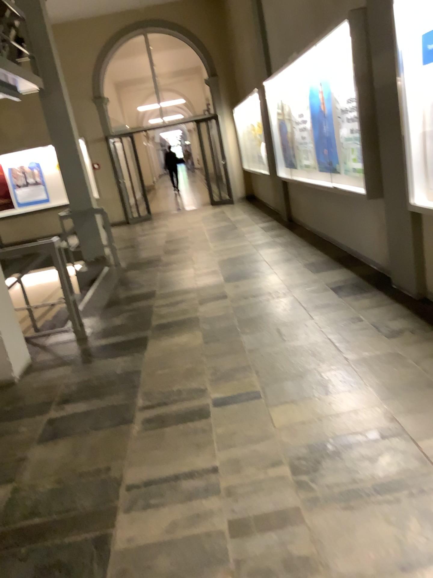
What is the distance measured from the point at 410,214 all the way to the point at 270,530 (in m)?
2.55

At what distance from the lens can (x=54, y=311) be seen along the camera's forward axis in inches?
191

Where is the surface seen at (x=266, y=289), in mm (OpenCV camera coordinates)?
(481, 17, 4746)

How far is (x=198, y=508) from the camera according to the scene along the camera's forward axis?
201 cm

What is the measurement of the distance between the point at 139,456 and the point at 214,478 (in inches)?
18.4

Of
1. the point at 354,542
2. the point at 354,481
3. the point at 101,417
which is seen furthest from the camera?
the point at 101,417

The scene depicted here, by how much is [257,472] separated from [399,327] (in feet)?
5.64

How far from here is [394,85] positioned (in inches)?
131

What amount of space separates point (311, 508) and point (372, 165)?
9.66 ft

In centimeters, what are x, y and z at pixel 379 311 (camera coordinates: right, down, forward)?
(125, 19, 372)

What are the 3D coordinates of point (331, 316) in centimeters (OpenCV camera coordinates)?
(90, 23, 380)

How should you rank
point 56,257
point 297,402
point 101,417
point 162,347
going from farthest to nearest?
point 56,257 → point 162,347 → point 101,417 → point 297,402

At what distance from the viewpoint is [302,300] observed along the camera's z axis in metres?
4.27

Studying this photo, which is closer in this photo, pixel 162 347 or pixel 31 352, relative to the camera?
pixel 162 347

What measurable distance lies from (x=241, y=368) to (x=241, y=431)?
0.75 meters

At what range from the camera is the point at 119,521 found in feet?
6.63

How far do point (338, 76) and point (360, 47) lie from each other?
675 mm

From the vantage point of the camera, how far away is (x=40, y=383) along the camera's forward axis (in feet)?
11.7

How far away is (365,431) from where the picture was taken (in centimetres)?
231

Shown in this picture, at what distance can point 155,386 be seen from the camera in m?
3.18

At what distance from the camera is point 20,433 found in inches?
115

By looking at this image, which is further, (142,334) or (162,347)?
(142,334)
